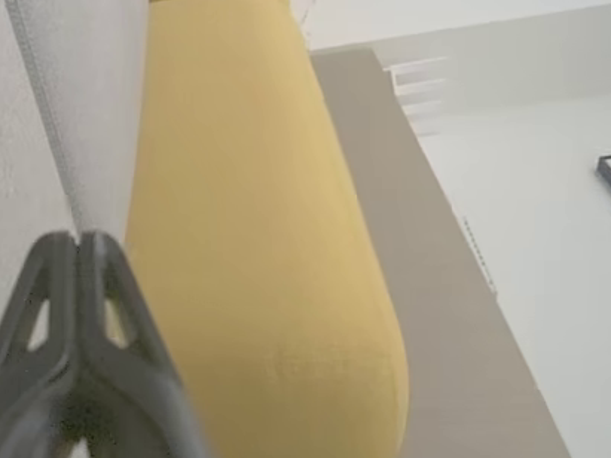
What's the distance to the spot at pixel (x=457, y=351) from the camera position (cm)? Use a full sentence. The depth of the spot at pixel (x=457, y=351) is 128.4 centimetres.
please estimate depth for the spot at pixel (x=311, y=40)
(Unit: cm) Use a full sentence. Looking through the camera, the spot at pixel (x=311, y=40) is about 216.3 centimetres away.
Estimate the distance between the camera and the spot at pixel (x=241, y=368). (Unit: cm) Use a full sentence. The depth of the spot at pixel (x=241, y=368) is 87.4 centimetres.
